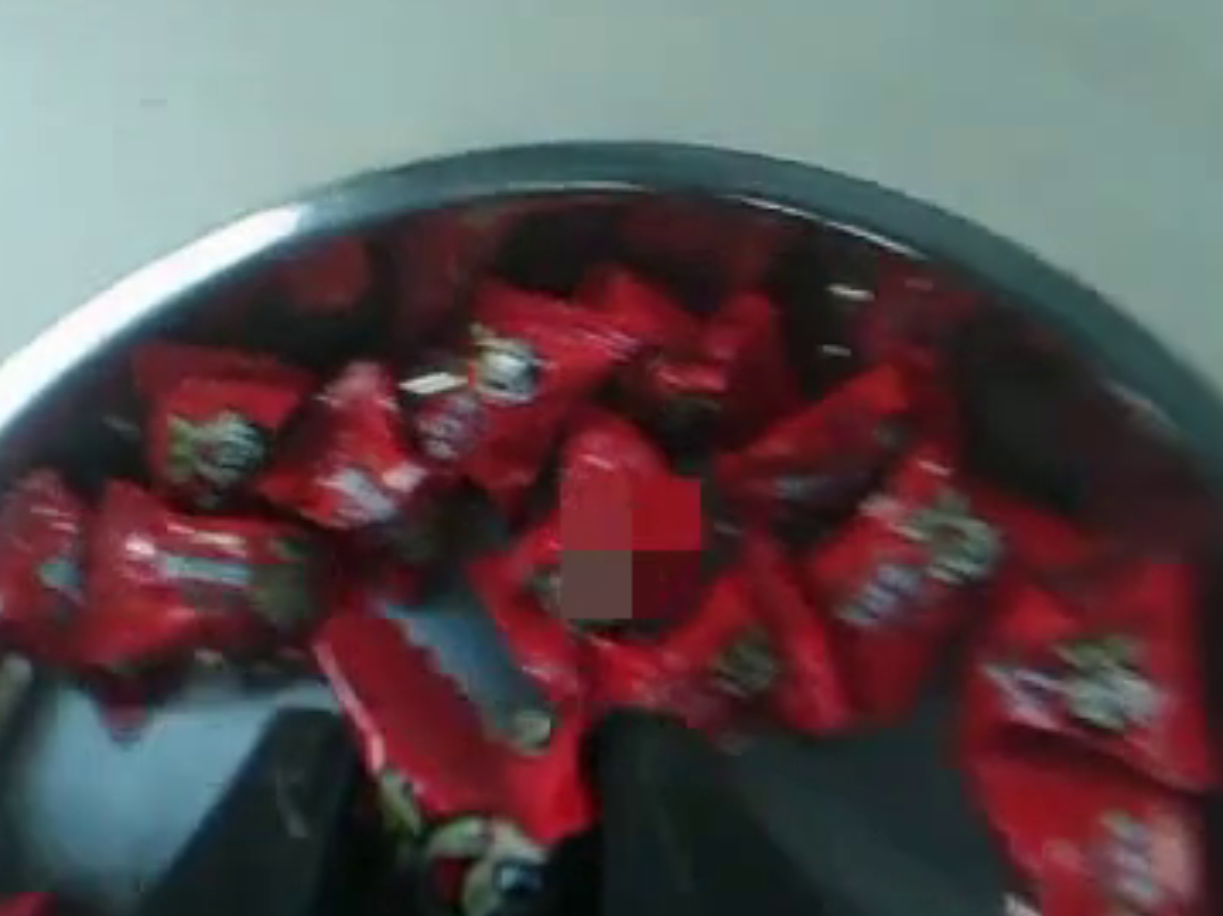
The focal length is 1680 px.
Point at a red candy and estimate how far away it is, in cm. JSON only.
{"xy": [1091, 651], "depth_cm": 23.6}
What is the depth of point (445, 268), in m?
0.266
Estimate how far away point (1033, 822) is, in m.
0.239
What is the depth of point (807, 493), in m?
0.247
